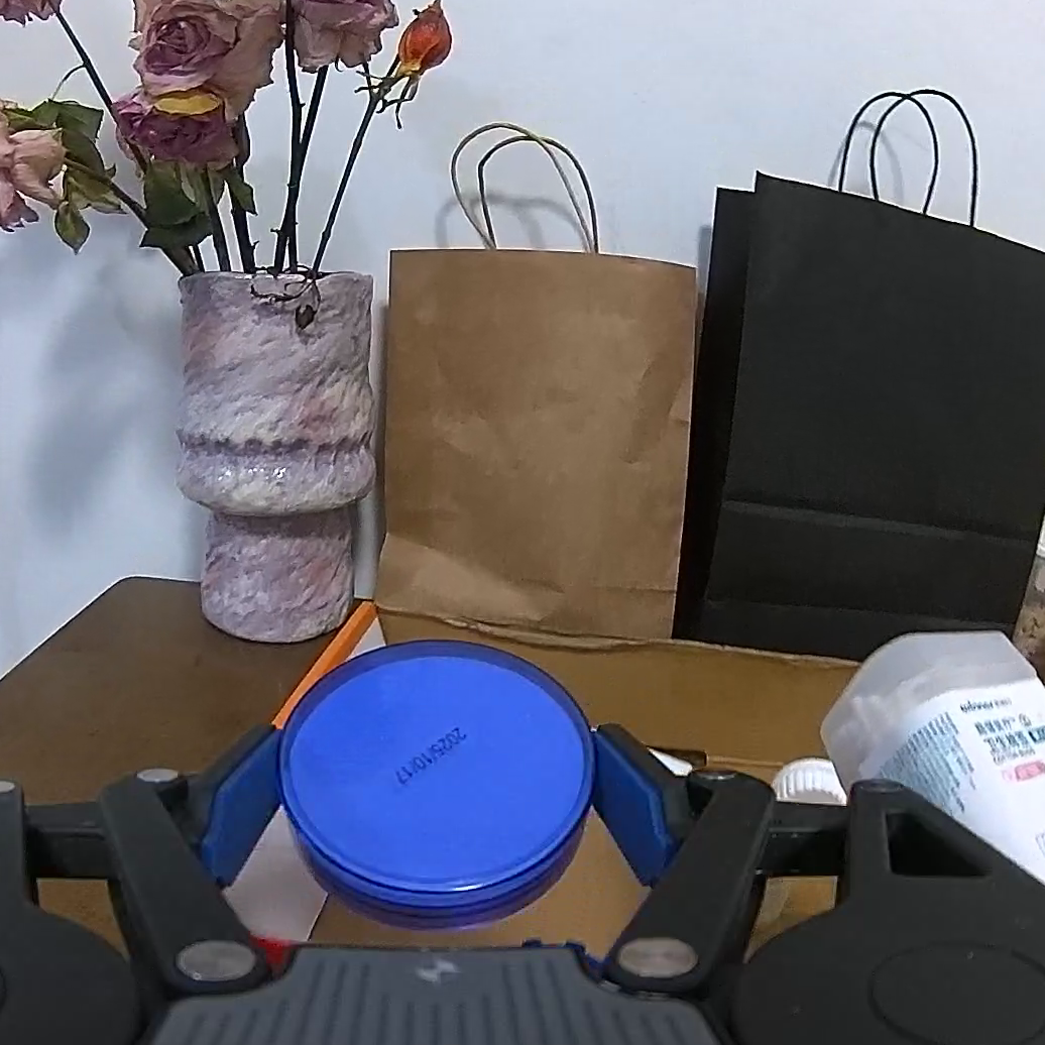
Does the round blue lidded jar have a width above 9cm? Nope.
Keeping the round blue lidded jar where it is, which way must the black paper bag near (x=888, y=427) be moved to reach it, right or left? Left.
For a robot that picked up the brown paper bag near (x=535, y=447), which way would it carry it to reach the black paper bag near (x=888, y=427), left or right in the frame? Right.
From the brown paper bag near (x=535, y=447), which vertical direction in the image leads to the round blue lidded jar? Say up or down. Down.
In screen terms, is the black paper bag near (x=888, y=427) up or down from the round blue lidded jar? Up.
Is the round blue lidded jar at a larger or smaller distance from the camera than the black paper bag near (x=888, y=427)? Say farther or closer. Closer.
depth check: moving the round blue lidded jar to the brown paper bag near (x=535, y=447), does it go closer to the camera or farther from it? Farther.
